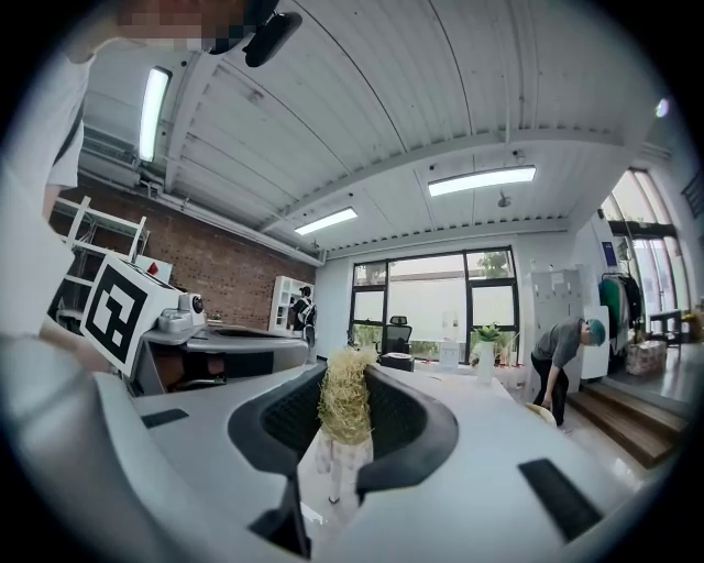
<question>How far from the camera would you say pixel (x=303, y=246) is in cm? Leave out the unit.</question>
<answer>419</answer>
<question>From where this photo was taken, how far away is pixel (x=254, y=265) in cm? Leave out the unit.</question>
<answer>320</answer>
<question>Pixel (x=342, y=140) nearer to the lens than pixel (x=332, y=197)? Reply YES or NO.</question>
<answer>YES.</answer>
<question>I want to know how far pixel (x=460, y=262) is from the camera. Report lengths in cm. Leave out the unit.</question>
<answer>297</answer>
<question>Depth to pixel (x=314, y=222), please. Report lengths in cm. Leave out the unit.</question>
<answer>245</answer>
